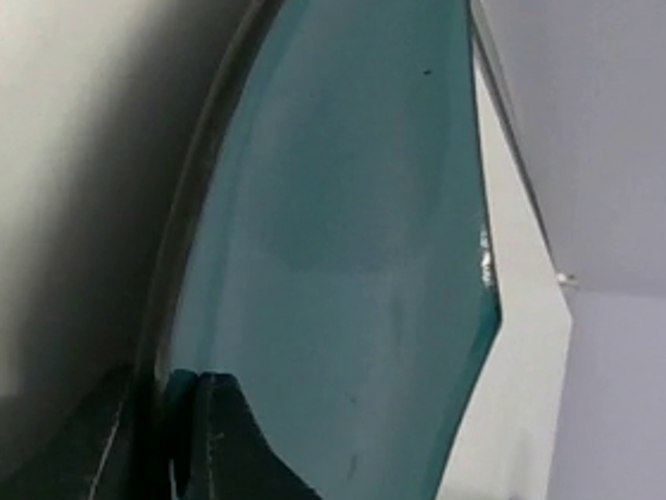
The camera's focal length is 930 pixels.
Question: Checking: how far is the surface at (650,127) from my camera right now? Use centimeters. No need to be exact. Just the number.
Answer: 52

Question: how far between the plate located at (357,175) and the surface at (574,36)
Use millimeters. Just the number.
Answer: 276

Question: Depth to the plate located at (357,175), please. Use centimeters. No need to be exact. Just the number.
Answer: 21

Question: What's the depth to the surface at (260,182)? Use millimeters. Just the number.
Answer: 164

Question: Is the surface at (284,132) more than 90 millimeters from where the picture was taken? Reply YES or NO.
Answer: YES

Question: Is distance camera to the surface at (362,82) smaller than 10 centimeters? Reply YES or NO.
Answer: NO

